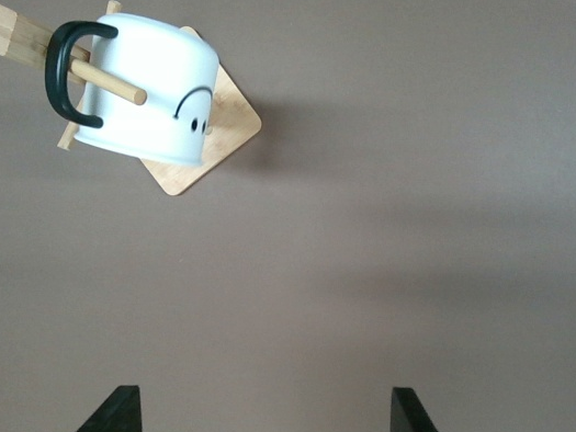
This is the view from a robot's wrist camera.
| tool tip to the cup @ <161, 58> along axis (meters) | 0.116 |
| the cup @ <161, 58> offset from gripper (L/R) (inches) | left 2.8 |
